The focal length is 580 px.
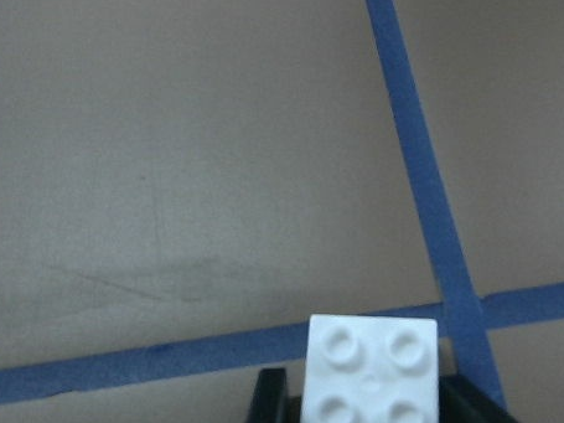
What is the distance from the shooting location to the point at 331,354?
0.445ft

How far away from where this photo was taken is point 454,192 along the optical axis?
180mm

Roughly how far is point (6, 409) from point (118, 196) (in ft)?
0.234

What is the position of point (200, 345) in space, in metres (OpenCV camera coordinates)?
(-0.024, 0.039, 0.171)

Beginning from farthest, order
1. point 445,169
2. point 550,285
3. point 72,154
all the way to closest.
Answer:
1. point 72,154
2. point 445,169
3. point 550,285

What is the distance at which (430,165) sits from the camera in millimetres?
186

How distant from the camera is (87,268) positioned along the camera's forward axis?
188 mm

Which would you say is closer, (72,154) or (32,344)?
(32,344)

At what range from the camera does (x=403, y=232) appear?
0.177 m

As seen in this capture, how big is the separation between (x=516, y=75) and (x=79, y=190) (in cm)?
15.7

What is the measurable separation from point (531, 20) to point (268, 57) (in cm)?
9.9

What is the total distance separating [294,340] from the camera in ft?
0.548

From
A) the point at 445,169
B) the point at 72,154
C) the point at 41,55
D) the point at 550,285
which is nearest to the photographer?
the point at 550,285

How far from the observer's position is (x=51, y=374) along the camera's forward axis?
0.174m

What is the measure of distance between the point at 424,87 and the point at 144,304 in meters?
0.119

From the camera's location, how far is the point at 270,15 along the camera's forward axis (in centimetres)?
22.5

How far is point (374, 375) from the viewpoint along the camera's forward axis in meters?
0.133

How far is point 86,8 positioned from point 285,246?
0.139m

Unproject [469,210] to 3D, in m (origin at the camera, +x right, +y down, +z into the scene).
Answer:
(0.059, 0.000, 0.177)

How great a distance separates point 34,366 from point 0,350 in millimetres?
13

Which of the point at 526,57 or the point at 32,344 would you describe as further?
the point at 526,57

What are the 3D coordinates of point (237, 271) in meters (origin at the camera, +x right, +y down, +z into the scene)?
(-0.014, 0.018, 0.180)
